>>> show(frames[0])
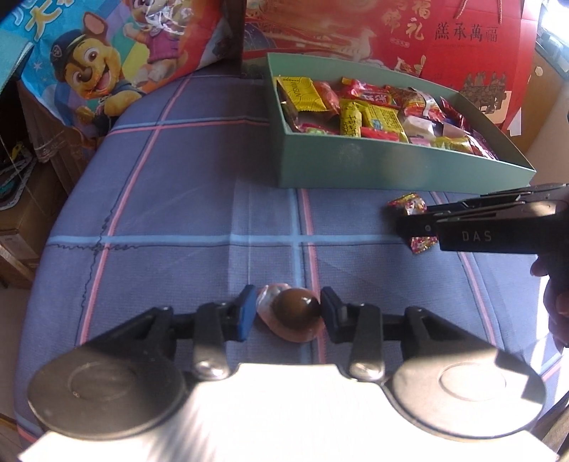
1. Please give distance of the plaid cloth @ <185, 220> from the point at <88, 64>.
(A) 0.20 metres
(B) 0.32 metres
B
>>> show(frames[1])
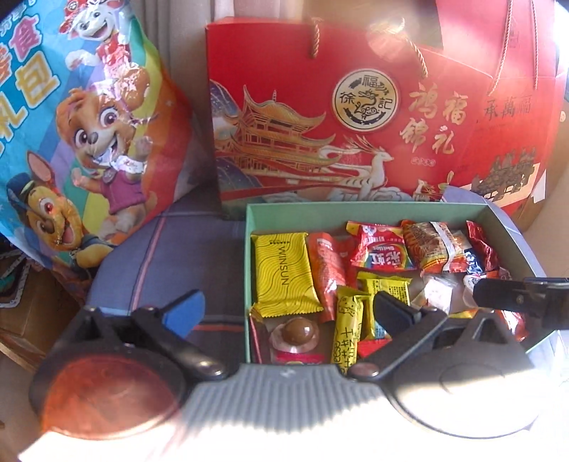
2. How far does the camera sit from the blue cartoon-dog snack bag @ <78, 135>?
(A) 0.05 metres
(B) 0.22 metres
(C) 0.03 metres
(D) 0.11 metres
B
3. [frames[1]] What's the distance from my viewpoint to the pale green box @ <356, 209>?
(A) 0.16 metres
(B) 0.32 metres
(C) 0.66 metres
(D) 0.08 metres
B
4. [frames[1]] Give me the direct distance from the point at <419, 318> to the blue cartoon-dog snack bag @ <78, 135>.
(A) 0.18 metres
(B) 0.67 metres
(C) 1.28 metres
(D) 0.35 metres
D
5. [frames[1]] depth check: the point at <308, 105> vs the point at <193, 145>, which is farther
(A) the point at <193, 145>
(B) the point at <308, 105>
A
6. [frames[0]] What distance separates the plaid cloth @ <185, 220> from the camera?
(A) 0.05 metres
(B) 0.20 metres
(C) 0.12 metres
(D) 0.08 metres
B
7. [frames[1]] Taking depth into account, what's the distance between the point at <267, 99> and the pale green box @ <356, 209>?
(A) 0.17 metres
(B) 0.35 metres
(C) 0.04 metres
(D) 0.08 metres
A
